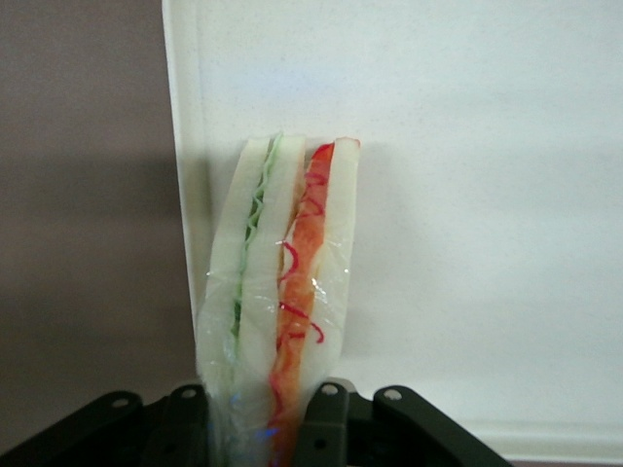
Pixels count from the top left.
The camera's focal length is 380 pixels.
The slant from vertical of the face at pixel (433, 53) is 90 degrees.
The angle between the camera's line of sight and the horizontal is 72 degrees.
